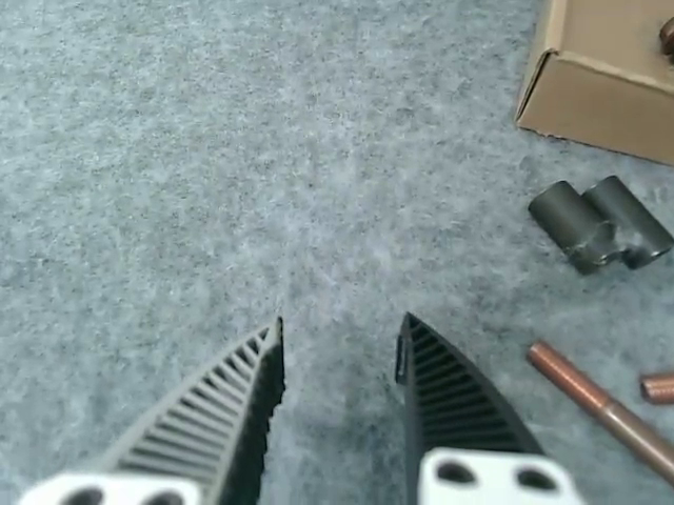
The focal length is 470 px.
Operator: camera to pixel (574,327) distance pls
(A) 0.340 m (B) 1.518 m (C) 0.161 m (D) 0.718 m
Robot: C
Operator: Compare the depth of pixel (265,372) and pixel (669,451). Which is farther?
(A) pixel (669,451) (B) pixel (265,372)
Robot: A
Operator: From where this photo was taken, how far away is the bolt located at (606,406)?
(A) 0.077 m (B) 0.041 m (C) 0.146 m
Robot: C
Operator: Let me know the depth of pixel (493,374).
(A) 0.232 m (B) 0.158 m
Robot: B
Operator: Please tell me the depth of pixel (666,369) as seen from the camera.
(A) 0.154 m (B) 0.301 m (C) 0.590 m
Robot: A
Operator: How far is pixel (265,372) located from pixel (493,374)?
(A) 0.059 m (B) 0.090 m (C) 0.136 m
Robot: B
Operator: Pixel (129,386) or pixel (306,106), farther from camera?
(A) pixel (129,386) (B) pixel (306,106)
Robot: B
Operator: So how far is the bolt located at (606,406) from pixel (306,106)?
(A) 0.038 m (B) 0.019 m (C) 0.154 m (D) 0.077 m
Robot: C
